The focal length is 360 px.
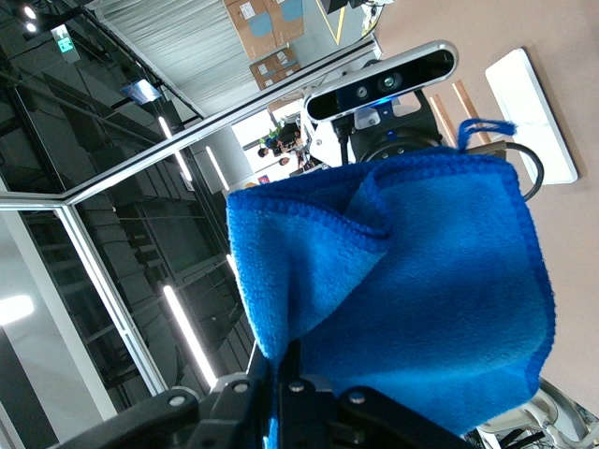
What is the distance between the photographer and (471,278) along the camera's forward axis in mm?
154

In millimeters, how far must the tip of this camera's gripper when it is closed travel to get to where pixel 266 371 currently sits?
32

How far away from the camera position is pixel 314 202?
133mm

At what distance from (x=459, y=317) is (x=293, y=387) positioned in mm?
78

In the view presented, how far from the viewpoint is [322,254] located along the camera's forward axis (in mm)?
137

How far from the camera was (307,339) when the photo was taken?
0.152 meters

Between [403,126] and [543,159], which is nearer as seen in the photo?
[403,126]

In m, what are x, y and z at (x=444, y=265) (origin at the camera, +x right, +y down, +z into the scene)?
(0.061, 0.017, 0.154)

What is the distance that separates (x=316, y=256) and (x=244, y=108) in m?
1.096

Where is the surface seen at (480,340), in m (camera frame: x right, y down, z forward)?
(0.074, 0.047, 0.149)

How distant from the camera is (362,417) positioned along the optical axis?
10.1 cm

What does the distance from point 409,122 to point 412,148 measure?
0.022 meters

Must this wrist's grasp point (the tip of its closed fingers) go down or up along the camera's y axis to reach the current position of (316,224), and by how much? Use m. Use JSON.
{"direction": "up", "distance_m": 0.060}

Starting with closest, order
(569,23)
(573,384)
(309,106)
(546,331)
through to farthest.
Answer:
(546,331), (309,106), (569,23), (573,384)

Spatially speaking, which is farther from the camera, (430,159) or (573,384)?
(573,384)

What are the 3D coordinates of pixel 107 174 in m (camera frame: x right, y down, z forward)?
(-0.651, -0.172, 1.202)

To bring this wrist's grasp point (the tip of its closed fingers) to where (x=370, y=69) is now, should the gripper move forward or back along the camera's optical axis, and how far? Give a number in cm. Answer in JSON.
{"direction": "forward", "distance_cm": 7.4}

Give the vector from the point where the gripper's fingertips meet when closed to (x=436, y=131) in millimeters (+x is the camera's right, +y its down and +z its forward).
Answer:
(114, -132, 112)

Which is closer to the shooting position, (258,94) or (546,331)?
(546,331)

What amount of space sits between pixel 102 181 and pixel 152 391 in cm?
75.2

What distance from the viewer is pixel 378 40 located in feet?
3.552

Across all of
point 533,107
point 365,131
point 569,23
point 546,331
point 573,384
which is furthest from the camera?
point 573,384

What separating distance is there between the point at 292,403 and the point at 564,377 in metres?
1.087

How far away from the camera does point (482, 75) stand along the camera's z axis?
677 millimetres

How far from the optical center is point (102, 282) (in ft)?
4.013

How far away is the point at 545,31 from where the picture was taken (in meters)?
0.500

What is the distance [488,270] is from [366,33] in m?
1.133
